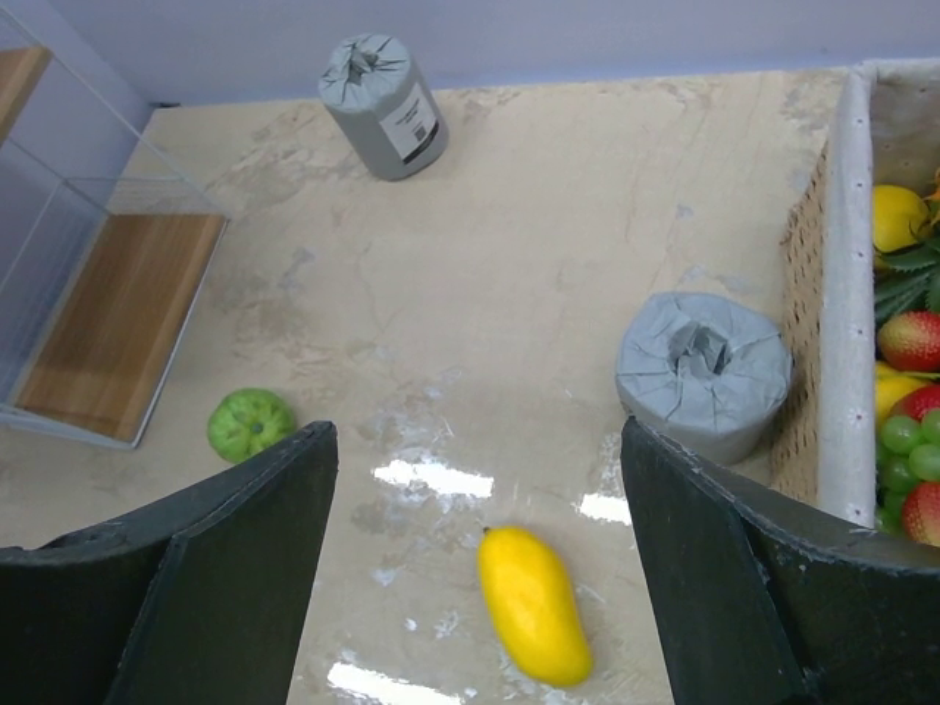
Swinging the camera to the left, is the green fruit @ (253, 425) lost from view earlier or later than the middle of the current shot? Later
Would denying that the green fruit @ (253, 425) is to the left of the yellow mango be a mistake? Yes
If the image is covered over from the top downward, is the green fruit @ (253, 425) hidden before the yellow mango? Yes
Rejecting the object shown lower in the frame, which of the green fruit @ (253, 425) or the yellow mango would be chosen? The green fruit
